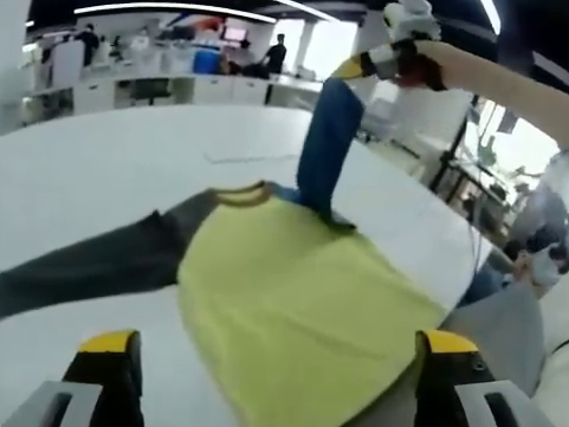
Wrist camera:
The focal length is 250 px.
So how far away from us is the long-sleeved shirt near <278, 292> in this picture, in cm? about 32.4 cm
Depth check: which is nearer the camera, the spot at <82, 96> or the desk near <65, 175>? the desk near <65, 175>
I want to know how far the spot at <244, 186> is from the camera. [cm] about 52.8 cm
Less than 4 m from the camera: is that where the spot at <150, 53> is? yes
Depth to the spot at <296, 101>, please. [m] about 2.392 m
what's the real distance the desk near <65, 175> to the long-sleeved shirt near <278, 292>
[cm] about 53.7 cm
